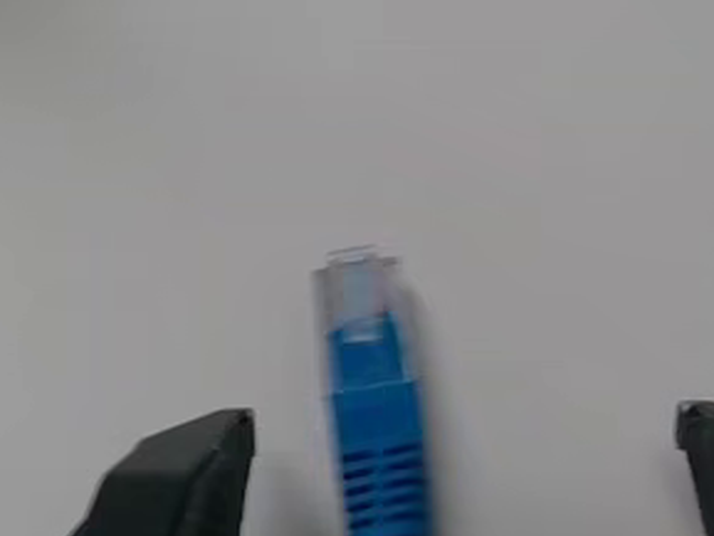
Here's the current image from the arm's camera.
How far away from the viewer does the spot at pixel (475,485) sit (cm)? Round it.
Roughly 12 cm.
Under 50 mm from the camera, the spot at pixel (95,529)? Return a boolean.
false
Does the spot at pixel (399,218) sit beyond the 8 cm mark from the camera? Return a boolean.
true
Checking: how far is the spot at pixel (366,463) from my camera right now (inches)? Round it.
About 4 in.
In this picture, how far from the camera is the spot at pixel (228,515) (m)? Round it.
Approximately 0.09 m.
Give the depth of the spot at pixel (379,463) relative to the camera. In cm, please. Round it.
11 cm, roughly.
